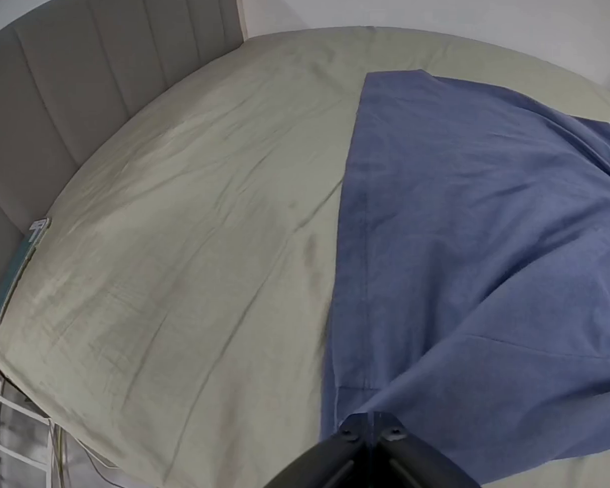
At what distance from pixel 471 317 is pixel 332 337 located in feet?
0.264

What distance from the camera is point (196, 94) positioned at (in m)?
0.493

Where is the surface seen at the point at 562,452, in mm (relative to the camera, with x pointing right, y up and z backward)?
(131, -106, -76)

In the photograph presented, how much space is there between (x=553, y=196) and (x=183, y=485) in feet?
1.178

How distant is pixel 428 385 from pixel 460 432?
29mm

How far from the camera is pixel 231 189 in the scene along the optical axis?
255mm

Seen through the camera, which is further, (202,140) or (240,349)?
(202,140)

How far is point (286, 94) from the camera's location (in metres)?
0.390

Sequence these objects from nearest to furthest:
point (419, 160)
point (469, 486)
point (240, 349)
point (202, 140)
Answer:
point (469, 486) → point (240, 349) → point (419, 160) → point (202, 140)

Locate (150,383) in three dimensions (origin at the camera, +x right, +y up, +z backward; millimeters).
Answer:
(-103, -81, -153)

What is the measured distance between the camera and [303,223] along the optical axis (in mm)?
211

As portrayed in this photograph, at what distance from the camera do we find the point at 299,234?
0.205 m

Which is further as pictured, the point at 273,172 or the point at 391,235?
the point at 273,172

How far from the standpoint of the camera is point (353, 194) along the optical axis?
0.732ft

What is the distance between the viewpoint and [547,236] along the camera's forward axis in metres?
0.166

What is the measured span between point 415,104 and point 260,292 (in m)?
0.306

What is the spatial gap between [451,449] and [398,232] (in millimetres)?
141

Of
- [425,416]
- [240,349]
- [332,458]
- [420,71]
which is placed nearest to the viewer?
[332,458]

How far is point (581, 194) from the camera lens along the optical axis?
191mm

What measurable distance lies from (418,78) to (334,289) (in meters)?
0.405

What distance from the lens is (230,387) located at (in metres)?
0.143

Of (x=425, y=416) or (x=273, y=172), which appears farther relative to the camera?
(x=273, y=172)

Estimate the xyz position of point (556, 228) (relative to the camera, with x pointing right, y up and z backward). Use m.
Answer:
(0.199, 0.023, -0.169)
